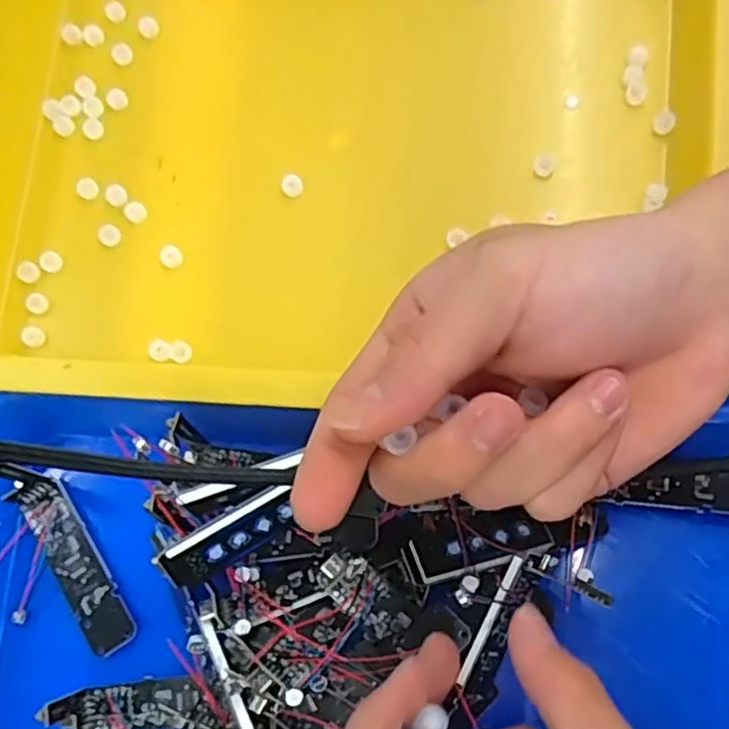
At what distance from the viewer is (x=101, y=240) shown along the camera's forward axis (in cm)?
35.0

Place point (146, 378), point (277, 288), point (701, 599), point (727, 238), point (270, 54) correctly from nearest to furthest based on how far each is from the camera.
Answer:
point (727, 238), point (701, 599), point (146, 378), point (277, 288), point (270, 54)

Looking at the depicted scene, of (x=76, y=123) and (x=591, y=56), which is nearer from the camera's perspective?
(x=591, y=56)

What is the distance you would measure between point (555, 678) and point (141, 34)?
1.142ft

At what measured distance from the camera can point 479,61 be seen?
0.35m

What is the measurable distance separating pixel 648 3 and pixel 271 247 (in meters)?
0.20

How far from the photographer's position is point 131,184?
1.179 feet

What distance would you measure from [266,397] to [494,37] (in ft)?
0.65

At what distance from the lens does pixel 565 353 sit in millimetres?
183

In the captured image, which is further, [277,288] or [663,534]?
[277,288]

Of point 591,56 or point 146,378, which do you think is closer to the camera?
point 146,378

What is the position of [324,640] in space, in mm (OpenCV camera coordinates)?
(-14, 100, 245)

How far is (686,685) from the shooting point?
0.23 m

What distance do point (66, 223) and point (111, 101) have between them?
0.204ft

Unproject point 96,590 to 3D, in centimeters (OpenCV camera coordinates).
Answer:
(-10.4, 9.1, 28.5)

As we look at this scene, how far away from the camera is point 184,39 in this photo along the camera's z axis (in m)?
0.38

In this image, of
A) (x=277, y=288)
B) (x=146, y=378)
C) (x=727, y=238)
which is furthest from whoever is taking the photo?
(x=277, y=288)

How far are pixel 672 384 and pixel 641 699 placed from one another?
0.12 meters

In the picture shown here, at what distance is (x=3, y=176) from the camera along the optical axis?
370 mm

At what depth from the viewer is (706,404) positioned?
7.79 inches

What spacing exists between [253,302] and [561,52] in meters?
0.17

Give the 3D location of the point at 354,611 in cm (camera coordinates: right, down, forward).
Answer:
(-0.4, 8.8, 24.3)

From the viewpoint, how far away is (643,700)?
0.23 metres
